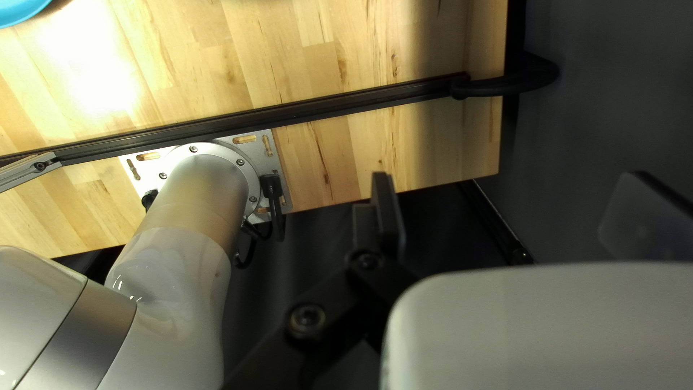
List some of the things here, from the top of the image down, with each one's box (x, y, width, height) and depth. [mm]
1. black metal rail: [0, 72, 465, 94], 445 mm
2. black metal rail: [457, 179, 78, 86], 652 mm

